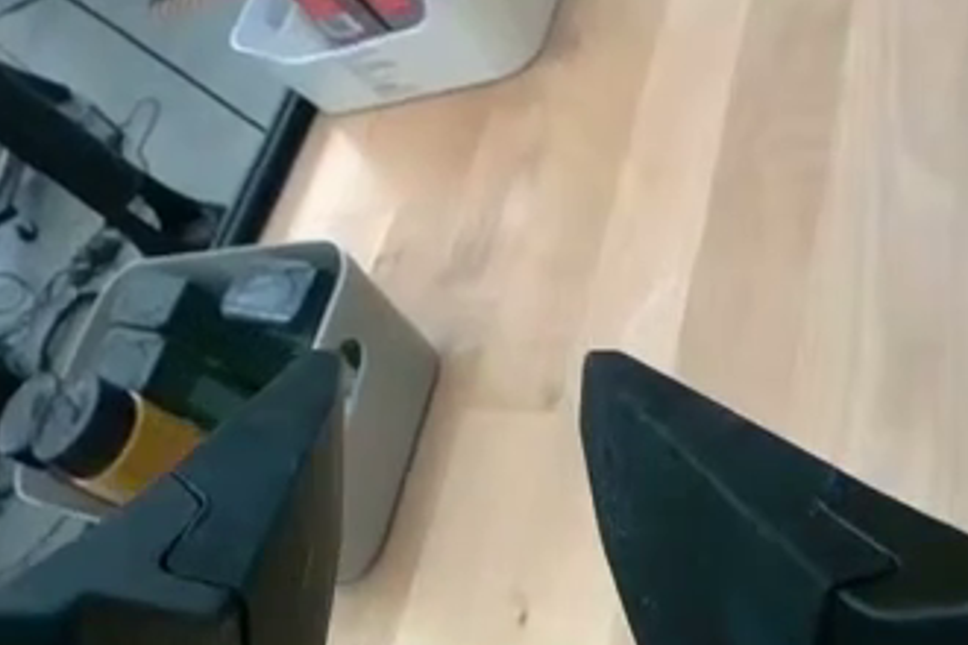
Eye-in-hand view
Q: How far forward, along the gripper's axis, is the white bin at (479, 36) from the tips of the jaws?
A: about 42.7 cm
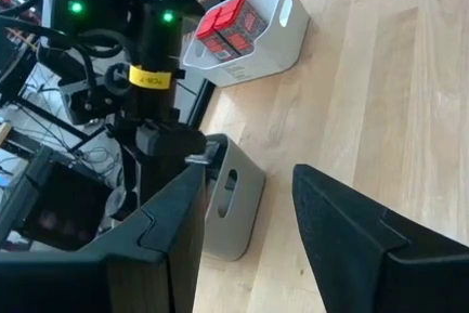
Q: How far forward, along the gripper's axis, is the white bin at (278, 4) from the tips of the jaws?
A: about 43.6 cm
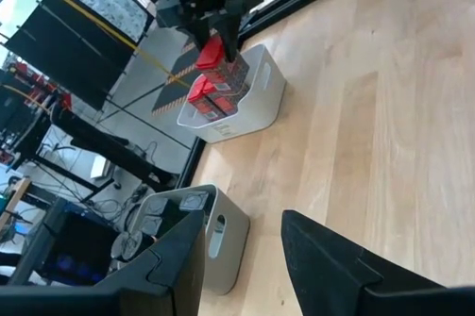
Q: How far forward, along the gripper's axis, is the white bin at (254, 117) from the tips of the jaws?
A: about 42.8 cm
